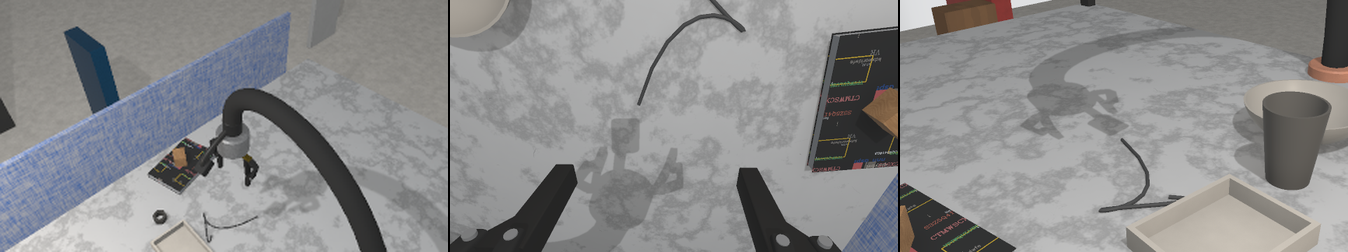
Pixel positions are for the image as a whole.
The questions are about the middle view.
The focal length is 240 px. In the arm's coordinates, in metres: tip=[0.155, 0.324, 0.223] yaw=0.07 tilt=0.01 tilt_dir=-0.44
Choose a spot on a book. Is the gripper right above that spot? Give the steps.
Book: at (846, 98)
Spot straight below the gripper: (668, 65)
Gap right in the picture: about 0.236 m
Gap up in the picture: about -0.035 m
Picture right, in the arm's axes = (cos(yaw), sin(yaw)) = (cos(0.07), sin(0.07)) = (0.998, 0.070)
Picture up, in the arm's axes = (-sin(yaw), cos(yaw)) = (-0.070, 0.998)
Move = gap right * picture right + gap up * picture up = 0.236 * (0.998, 0.070) + (-0.035) * (-0.070, 0.998) = (0.238, -0.018) m
Target = tip + move = (0.155, 0.324) + (0.238, -0.018) = (0.393, 0.306) m
Length of the move = sqrt(0.238^2 + (-0.018)^2) = 0.239 m
Lined up (within 0.02 m)? 0.239 >= 0.02, so no
